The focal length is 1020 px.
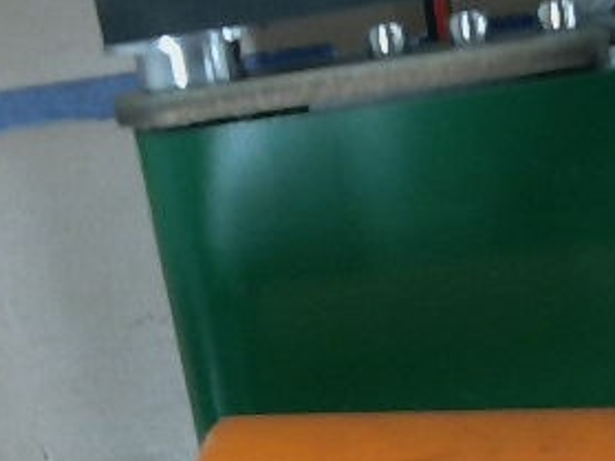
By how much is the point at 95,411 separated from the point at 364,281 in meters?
0.114

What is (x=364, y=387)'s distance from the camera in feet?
0.587

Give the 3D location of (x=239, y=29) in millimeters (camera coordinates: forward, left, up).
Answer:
(165, 11, 32)

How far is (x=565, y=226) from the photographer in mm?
168

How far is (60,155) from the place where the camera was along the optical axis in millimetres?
245

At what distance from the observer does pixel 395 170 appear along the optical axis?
0.548ft

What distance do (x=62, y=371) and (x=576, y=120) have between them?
15.1 centimetres

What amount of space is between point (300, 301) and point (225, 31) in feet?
0.153

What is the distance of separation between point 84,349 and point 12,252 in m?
0.029

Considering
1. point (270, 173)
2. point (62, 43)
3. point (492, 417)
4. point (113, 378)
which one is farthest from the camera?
point (113, 378)

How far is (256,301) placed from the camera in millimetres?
176

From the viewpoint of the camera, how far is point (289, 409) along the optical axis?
0.594 ft

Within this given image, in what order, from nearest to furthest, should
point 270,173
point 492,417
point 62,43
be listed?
1. point 492,417
2. point 270,173
3. point 62,43

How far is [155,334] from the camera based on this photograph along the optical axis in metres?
0.255

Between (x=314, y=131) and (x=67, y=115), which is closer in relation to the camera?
(x=314, y=131)

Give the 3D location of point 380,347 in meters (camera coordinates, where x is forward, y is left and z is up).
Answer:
(0.177, -0.013, -0.020)

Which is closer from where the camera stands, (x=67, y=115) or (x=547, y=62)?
(x=547, y=62)

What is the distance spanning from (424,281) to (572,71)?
0.043 meters

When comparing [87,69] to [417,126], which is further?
[87,69]

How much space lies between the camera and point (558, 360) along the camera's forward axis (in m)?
0.175

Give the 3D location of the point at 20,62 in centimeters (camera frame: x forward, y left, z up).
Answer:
(24.0, 6.5, 3.9)

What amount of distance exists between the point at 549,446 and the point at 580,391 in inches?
1.56

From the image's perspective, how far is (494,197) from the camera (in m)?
0.167
